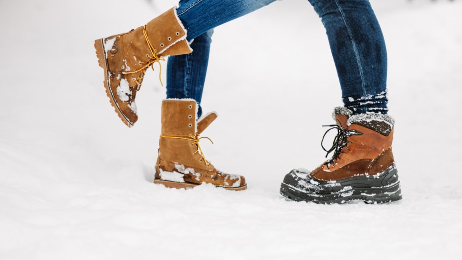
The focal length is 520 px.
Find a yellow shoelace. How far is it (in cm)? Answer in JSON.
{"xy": [149, 63], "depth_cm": 140.7}
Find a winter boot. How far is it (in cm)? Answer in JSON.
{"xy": [351, 164], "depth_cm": 132.1}
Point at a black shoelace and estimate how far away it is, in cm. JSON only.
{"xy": [337, 142], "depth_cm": 136.3}
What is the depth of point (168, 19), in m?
1.338
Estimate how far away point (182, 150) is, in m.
1.491
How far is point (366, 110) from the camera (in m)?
1.306
